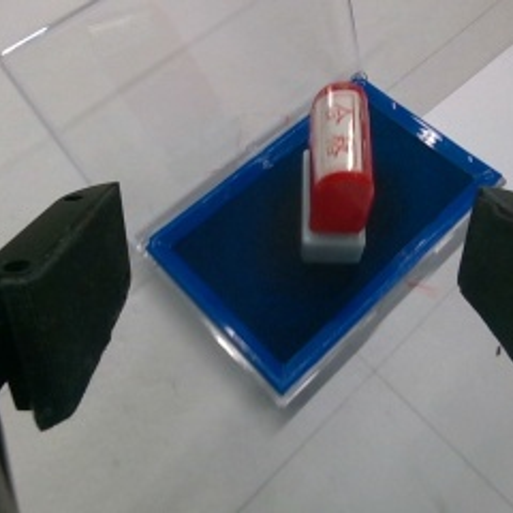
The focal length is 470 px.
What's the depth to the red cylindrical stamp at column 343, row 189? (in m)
0.143 metres
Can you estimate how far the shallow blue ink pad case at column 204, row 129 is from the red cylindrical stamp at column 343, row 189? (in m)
0.115 metres
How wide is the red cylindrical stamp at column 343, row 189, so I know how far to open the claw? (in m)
0.019 metres
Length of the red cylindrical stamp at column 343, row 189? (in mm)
50 millimetres
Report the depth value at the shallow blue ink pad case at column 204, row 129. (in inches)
9.2 inches
